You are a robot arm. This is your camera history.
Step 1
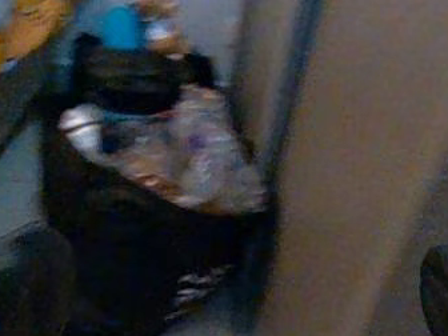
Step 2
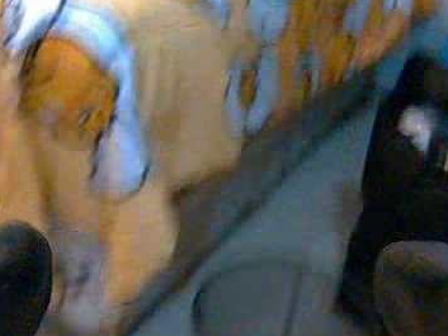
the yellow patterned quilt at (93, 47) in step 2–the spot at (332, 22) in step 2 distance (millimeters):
687
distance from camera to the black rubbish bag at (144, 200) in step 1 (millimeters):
828
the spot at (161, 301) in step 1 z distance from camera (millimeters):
919
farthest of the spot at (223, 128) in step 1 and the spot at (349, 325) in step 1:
spot at (223, 128) in step 1
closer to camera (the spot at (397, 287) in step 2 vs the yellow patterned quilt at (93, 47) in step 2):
spot at (397, 287) in step 2
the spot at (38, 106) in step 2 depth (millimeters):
593
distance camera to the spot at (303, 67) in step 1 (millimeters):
858
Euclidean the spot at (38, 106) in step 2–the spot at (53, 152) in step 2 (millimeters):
57
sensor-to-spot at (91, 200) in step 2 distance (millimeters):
624
